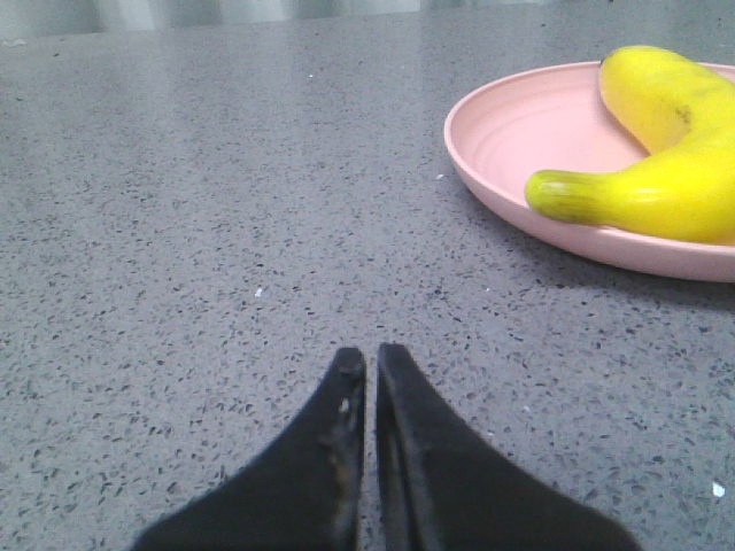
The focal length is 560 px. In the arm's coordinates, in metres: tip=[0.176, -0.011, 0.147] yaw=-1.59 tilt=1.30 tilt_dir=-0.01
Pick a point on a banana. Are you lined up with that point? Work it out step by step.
Banana: at (667, 172)
Where the gripper would land if lowered straight down: (365, 519)
Gap right in the picture ≈ 0.100 m
Gap up in the picture ≈ 0.093 m
Picture right, in the arm's axes = (cos(yaw), sin(yaw)) = (cos(-1.59), sin(-1.59)) = (-0.019, -1.000)
Picture up, in the arm's axes = (-sin(yaw), cos(yaw)) = (1.000, -0.019)
Move = gap right · picture right + gap up · picture up = 0.100 · (-0.019, -1.000) + 0.093 · (1.000, -0.019) = (0.091, -0.102) m
New position = tip + move = (0.176, -0.011) + (0.091, -0.102) = (0.267, -0.113) m
Distance to move = √(0.091² + (-0.102)²) = 0.137 m
Lined up (within 0.02 m)? 0.137 ≥ 0.02, so no
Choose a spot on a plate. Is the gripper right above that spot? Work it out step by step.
Plate: at (518, 133)
Where the gripper would land if lowered straight down: (365, 519)
Gap right in the picture ≈ 0.085 m
Gap up in the picture ≈ 0.218 m
Picture right, in the arm's axes = (cos(yaw), sin(yaw)) = (cos(-1.59), sin(-1.59)) = (-0.019, -1.000)
Picture up, in the arm's axes = (-sin(yaw), cos(yaw)) = (1.000, -0.019)
Move = gap right · picture right + gap up · picture up = 0.085 · (-0.019, -1.000) + 0.218 · (1.000, -0.019) = (0.216, -0.089) m
New position = tip + move = (0.176, -0.011) + (0.216, -0.089) = (0.392, -0.100) m
Distance to move = √(0.216² + (-0.089)²) = 0.234 m
Lined up (within 0.02 m)? 0.234 ≥ 0.02, so no
